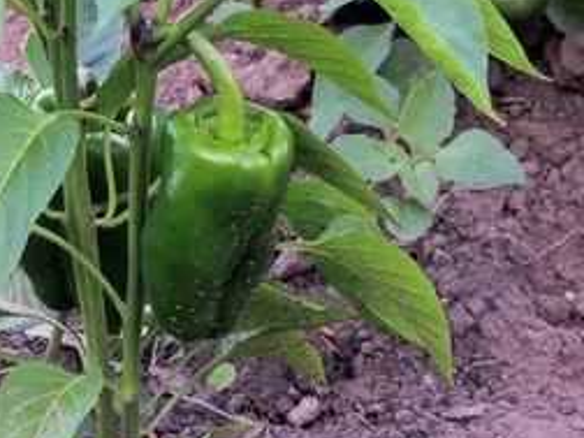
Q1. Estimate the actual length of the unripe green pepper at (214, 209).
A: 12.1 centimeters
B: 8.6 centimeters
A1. A

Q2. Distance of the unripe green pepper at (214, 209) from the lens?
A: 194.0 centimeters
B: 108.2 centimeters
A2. B

